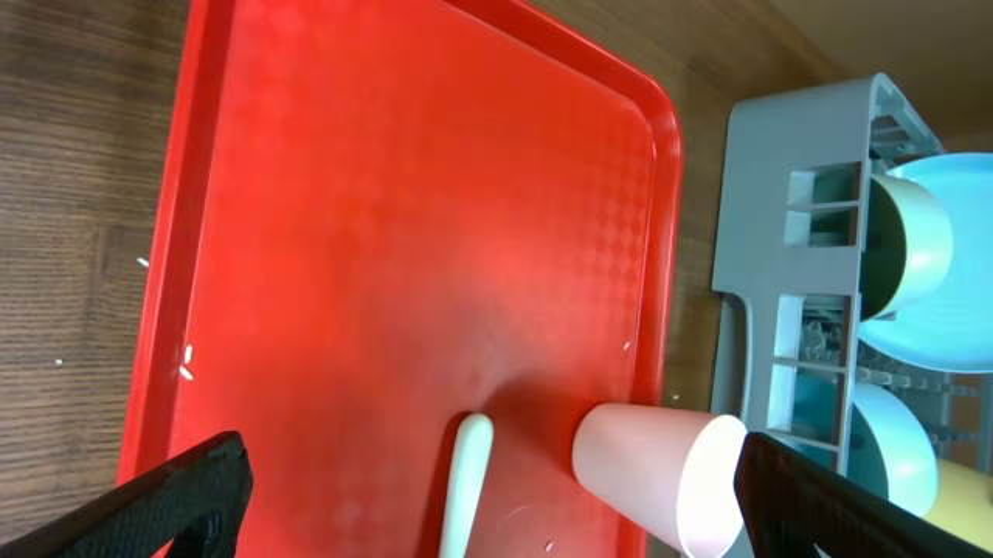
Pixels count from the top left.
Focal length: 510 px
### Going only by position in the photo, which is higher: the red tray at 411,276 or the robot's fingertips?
The red tray at 411,276.

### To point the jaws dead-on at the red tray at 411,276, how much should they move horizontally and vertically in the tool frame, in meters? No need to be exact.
Left by 0.04 meters / down by 0.04 meters.

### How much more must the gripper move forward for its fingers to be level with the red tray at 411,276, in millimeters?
153 millimeters.

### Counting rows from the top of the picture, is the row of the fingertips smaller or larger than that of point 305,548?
Smaller.

